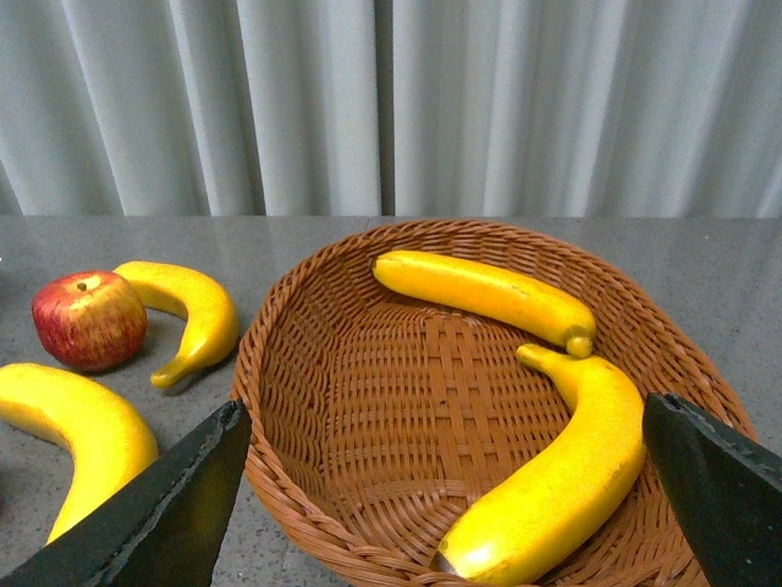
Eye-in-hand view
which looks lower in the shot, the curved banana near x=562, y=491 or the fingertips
the curved banana near x=562, y=491
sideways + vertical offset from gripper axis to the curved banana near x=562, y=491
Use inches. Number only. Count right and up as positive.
(2.7, -4.4)
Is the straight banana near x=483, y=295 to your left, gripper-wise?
no
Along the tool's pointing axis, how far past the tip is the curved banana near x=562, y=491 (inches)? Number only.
2.7
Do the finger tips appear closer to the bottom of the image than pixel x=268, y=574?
no
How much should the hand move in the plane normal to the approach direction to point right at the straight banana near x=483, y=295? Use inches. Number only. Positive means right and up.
(2.4, -4.6)
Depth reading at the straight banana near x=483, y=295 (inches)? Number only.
14.9
